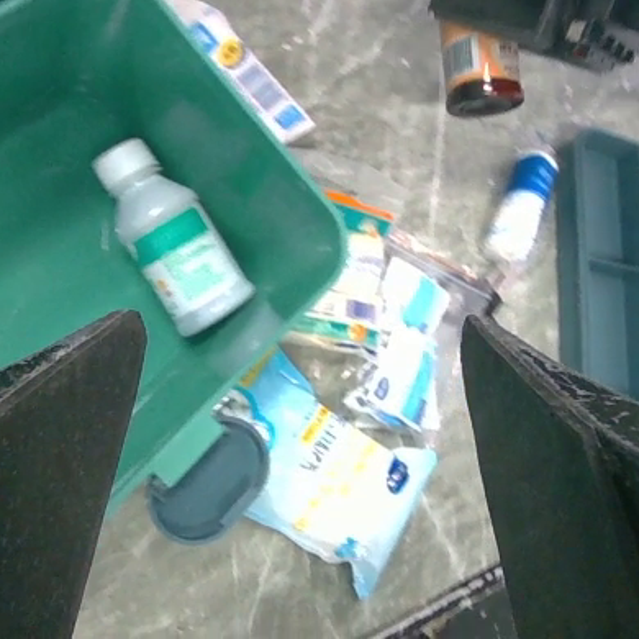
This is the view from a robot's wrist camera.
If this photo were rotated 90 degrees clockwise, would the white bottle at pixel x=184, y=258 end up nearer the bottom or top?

Top.

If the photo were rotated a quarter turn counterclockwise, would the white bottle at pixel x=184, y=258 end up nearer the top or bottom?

Bottom.

